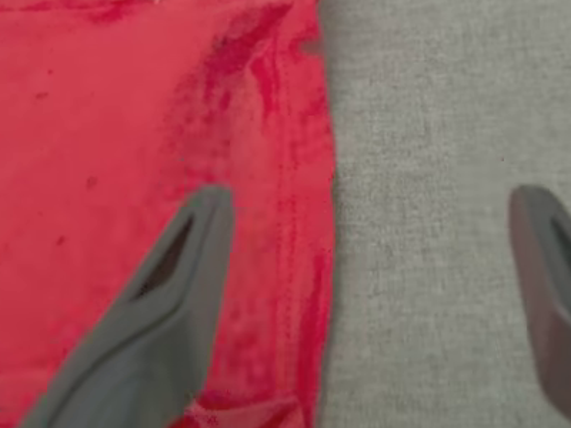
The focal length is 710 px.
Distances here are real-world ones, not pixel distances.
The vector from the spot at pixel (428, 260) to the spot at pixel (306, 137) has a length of 6 centimeters.
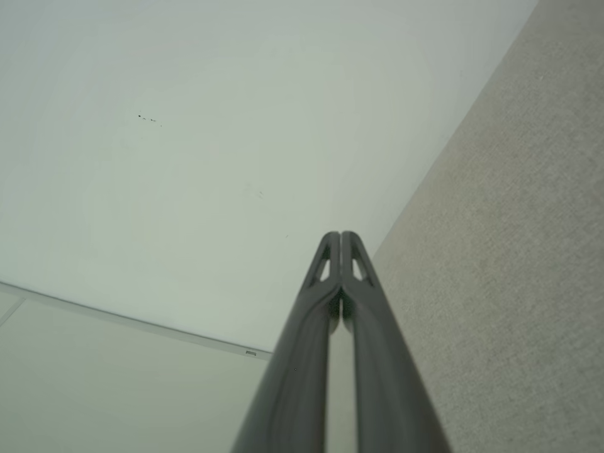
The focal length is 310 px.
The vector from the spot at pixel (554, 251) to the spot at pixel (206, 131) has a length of 62 centimeters.
